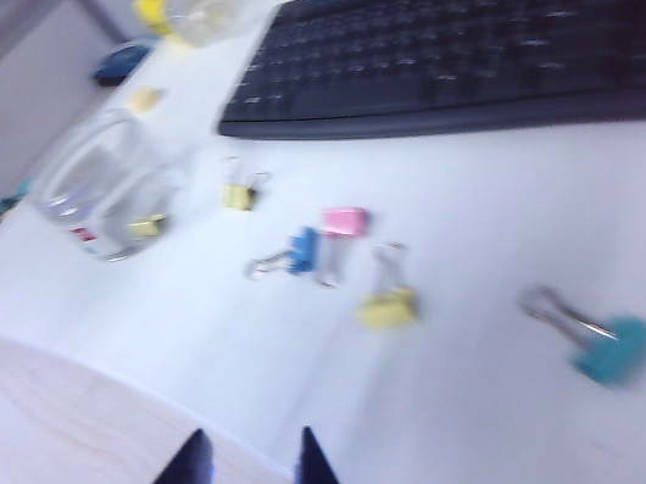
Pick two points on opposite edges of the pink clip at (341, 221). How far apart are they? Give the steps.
Real size ≈ 2.5 cm
Opposite edges: (323, 221), (366, 221)
Apparent size = 366 − 323 = 43 px
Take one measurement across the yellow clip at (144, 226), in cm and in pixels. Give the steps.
Real size ≈ 2.5 cm
Opposite edges: (127, 226), (162, 226)
Apparent size = 162 − 127 = 35 px
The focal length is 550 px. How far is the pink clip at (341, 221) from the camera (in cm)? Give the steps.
Distance = focal length × real size ÷ apparent size = 550 × 2.5 ÷ 43 = 32.0 cm
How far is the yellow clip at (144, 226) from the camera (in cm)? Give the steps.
Distance = focal length × real size ÷ apparent size = 550 × 2.5 ÷ 35 = 39.3 cm
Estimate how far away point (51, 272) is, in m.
0.461
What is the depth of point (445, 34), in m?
0.343
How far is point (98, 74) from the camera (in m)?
0.863
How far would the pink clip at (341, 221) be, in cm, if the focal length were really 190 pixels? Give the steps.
Distance = focal length × real size ÷ apparent size = 190 × 2.5 ÷ 43 = 11.0 cm
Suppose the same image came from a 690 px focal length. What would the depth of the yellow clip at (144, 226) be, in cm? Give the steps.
Distance = focal length × real size ÷ apparent size = 690 × 2.5 ÷ 35 = 49.3 cm
